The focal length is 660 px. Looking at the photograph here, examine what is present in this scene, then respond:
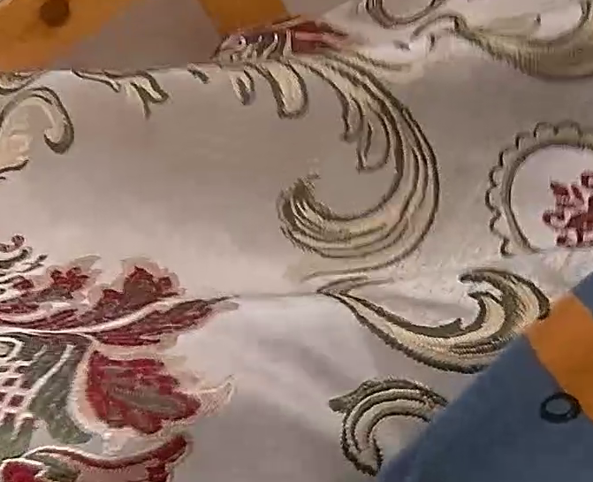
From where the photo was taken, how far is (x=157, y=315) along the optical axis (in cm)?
19.0

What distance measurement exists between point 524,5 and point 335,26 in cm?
15.4

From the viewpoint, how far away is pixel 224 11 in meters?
0.43

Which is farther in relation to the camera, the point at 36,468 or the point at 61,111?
the point at 61,111

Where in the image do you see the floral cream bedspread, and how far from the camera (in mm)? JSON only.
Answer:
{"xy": [160, 232], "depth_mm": 243}

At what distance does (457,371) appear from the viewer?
160 mm

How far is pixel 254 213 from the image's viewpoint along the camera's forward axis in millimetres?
238

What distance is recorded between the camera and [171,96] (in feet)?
0.80

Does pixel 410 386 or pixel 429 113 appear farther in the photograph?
pixel 429 113

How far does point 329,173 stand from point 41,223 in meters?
0.12

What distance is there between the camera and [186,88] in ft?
0.80

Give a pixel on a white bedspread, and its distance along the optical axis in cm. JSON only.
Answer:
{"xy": [213, 232], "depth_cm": 23.9}

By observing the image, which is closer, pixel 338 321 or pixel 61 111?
pixel 338 321

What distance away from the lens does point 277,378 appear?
0.526 ft

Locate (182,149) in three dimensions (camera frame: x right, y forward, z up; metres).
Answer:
(-0.043, 0.245, 0.035)

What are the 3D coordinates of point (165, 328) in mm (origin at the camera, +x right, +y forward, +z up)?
(-36, 177, -23)

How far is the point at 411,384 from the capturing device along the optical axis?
16.0 cm

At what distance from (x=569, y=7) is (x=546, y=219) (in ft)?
0.26

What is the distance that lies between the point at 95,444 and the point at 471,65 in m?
0.17
